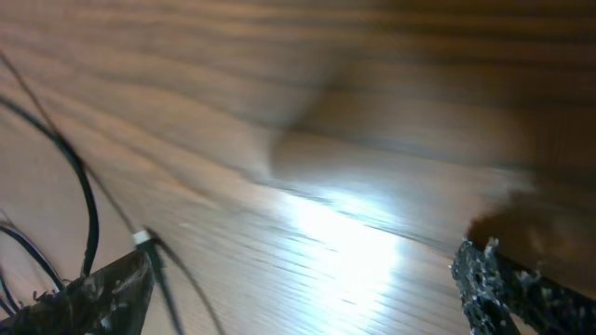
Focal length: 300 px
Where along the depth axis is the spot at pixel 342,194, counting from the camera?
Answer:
4.4 in.
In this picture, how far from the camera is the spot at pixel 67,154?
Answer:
Maybe 7.4 in.
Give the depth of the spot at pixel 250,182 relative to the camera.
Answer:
It's roughly 5.1 in from the lens.
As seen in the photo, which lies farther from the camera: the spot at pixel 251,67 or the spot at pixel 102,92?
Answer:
The spot at pixel 102,92 is further away.
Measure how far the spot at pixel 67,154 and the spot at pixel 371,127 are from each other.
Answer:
It's about 7.5 in.
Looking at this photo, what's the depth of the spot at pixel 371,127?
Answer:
3.9 in or so.
